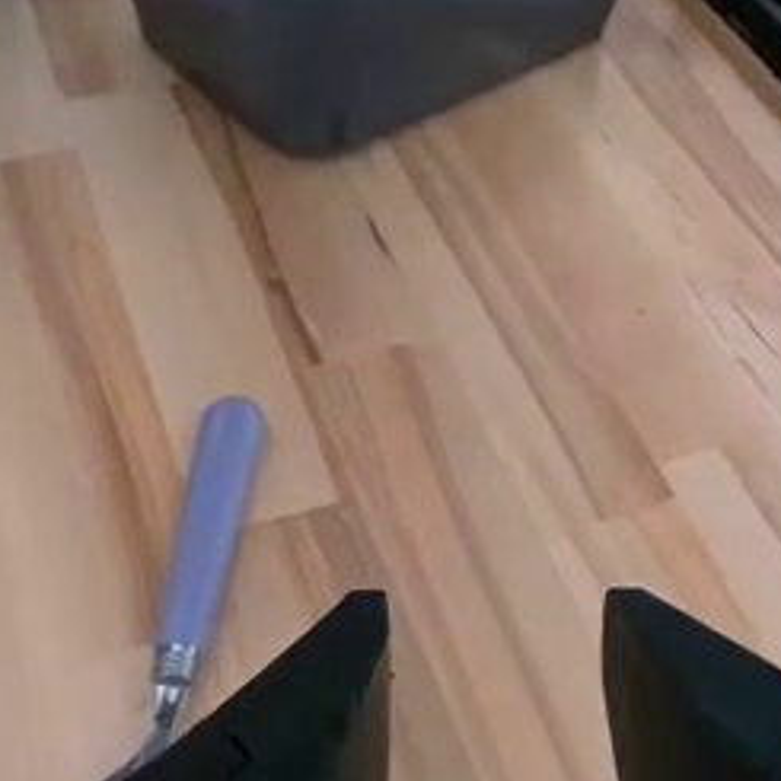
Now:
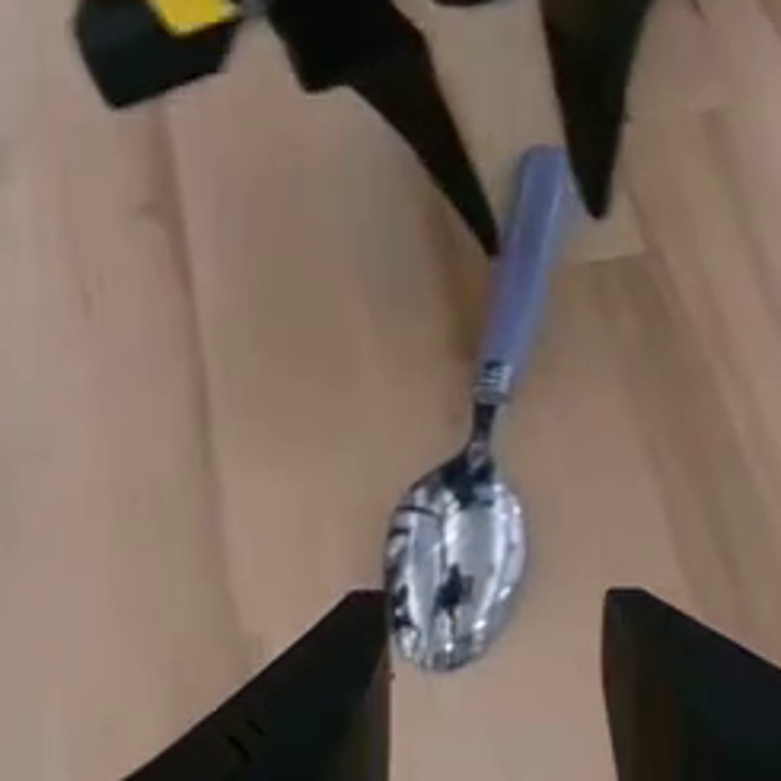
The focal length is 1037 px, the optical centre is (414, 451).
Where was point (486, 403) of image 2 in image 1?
[167, 689]
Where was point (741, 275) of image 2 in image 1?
[435, 515]
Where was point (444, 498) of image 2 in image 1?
out of view
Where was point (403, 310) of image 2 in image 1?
[80, 587]
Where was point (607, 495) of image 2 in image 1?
hidden
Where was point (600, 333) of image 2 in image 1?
[294, 591]
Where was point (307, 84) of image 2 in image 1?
moved
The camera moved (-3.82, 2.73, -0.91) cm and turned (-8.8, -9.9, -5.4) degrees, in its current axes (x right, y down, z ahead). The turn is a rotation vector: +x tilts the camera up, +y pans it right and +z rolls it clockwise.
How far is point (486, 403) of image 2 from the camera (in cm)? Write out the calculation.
In image 1: (167, 689)
Lens distortion: small
Corrected for the turn = (167, 689) rotated by (8.8, 9.9, 5.4) degrees = (341, 507)
Shift in x = 341 - 486 = -145 px
Pixels from centre = 341 - 414 = -73 px
Depth = (focal length * move right - pixels from centre * move ahead) / shift = (1037 * (-3.82) - (-73) * (-0.91)) / (-145) = (-3961.34 - 66.43) / (-145) = -4027.77 / (-145) = 27.8 cm
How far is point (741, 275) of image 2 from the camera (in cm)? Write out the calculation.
In image 1: (435, 515)
Lens distortion: small
Corrected for the turn = (435, 515) rotated by (8.8, 9.9, 5.4) degrees = (618, 365)
Shift in x = 618 - 741 = -123 px
Pixels from centre = 618 - 414 = 204 px
Depth = (focal length * move right - pixels from centre * move ahead) / shift = (1037 * (-3.82) - 204 * (-0.91)) / (-123) = (-3961.34 - (-185.64)) / (-123) = -3775.7 / (-123) = 30.7 cm
